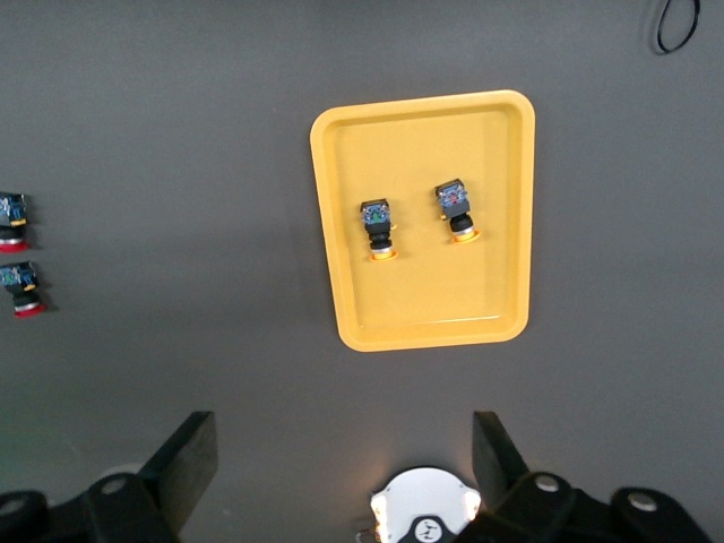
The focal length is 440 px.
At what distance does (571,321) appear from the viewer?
636 mm

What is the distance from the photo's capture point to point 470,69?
516 mm

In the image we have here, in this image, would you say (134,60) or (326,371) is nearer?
(134,60)

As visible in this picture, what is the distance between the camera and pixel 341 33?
1.664 ft

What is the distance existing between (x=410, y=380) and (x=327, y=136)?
0.385m

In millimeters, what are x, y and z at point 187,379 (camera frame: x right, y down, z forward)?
(-286, 171, 699)

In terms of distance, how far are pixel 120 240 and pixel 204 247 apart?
120mm

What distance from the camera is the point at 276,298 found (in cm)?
63.9

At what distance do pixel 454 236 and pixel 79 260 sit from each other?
535 millimetres

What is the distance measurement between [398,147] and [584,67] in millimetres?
235

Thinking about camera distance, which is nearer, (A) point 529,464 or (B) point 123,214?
(B) point 123,214

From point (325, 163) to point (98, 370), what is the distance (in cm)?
50.7

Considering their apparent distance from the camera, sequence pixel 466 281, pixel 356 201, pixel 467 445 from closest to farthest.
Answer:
pixel 356 201, pixel 466 281, pixel 467 445

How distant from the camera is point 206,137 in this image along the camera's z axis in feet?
1.829

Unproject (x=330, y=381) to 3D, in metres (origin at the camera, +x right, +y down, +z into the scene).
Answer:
(-0.054, 0.171, 0.690)

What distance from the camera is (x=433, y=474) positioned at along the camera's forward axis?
736 millimetres

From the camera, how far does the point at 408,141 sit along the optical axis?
1.795 feet

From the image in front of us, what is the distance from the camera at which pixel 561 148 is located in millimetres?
546

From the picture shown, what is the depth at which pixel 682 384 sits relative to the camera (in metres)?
0.668

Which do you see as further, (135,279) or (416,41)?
(135,279)

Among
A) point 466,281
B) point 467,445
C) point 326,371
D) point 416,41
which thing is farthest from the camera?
point 467,445

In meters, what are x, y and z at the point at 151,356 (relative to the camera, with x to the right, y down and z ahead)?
(-0.338, 0.132, 0.686)

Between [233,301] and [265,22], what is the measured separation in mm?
370
